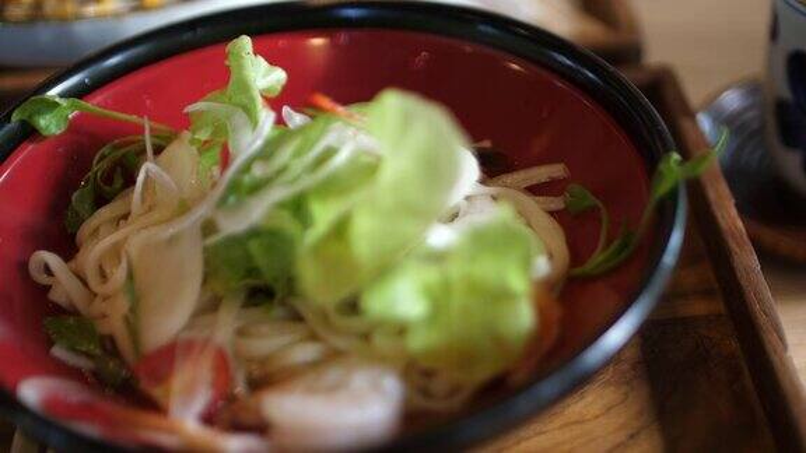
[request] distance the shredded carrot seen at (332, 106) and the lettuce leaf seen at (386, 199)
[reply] 75 mm
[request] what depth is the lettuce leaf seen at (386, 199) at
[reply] 354 mm
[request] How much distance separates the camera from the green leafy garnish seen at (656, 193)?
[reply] 384 mm
